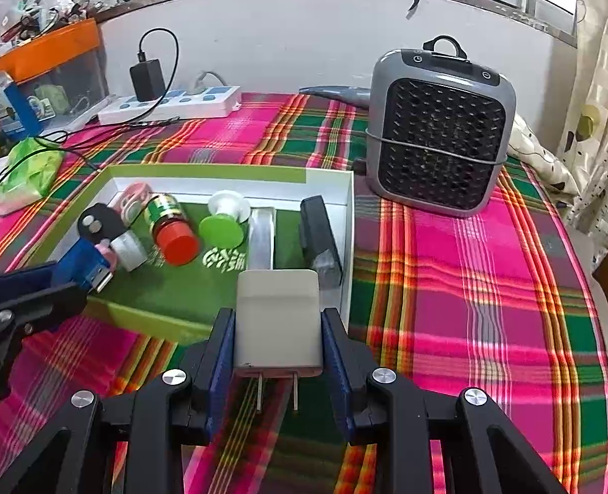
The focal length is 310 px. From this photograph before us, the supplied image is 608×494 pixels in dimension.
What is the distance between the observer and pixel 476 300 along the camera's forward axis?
0.198 m

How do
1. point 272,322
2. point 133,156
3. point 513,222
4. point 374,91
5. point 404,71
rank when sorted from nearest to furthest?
point 272,322, point 404,71, point 374,91, point 513,222, point 133,156

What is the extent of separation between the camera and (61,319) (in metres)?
0.111

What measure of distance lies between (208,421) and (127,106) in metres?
0.518

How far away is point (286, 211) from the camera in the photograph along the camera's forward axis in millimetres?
256

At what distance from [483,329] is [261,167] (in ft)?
0.681

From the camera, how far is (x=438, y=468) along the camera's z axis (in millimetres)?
122

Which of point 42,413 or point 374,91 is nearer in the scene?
point 42,413

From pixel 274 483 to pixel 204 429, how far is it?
0.094 m

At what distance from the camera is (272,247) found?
217 millimetres

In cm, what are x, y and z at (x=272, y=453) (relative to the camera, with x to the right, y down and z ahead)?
(-1.4, 10.7, 13.4)

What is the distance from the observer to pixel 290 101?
1.446 ft

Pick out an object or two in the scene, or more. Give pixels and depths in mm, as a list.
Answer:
- white plug adapter [278, 320]: 110 mm

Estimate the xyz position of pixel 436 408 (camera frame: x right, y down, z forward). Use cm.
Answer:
(3.7, 4.4, 7.1)

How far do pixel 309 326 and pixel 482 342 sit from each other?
139mm

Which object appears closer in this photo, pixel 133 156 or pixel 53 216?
pixel 53 216

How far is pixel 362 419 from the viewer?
70mm

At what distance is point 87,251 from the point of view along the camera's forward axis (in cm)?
13.6
